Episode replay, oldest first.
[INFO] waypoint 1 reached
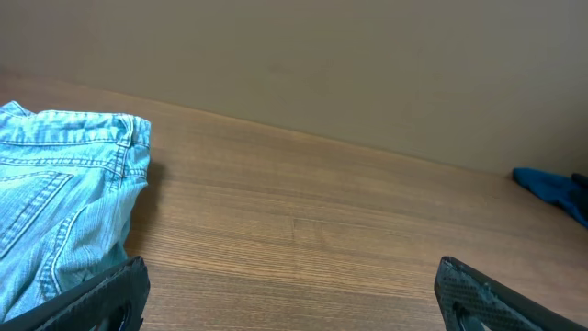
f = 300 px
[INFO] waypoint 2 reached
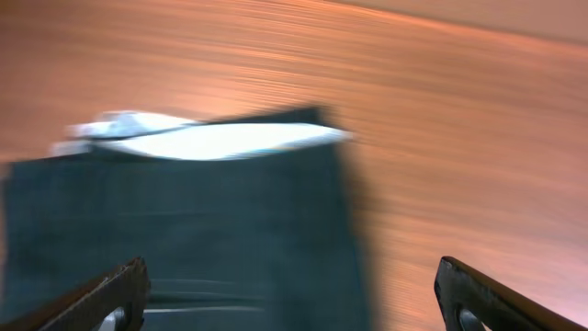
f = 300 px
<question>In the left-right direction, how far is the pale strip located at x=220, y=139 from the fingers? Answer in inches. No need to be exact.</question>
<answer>Left 3in</answer>
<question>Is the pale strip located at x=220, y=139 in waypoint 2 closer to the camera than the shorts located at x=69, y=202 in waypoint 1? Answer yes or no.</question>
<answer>No</answer>
